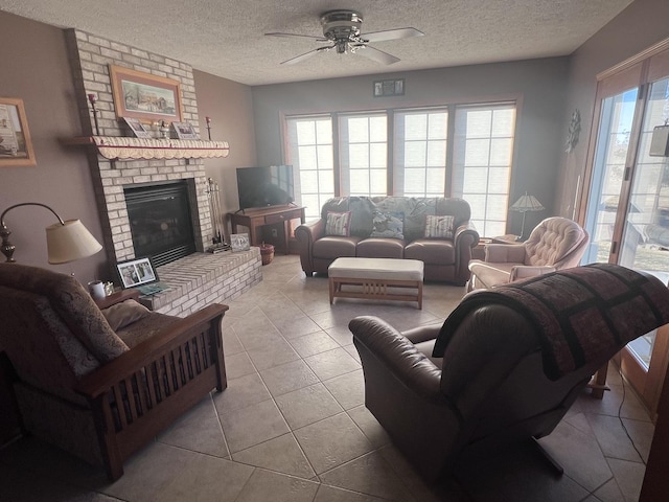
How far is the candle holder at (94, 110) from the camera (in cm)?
306.8
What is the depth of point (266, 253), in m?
5.29
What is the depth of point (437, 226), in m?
4.52
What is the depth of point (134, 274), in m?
3.37
